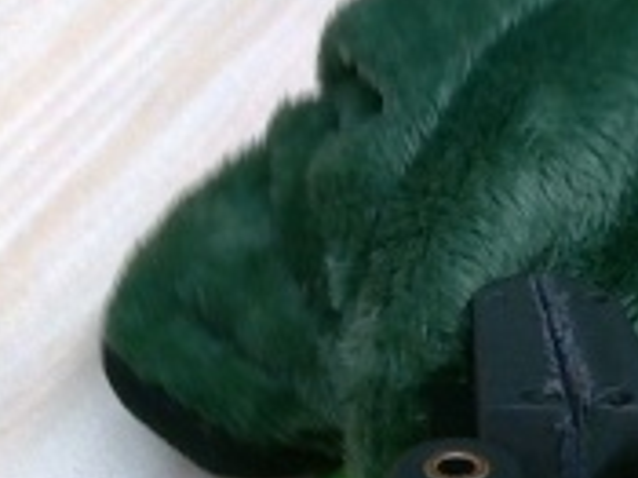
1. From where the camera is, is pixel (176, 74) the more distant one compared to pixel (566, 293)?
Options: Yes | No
Yes
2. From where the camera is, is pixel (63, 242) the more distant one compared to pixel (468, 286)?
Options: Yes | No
Yes
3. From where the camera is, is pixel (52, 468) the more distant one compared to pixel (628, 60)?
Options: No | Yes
Yes
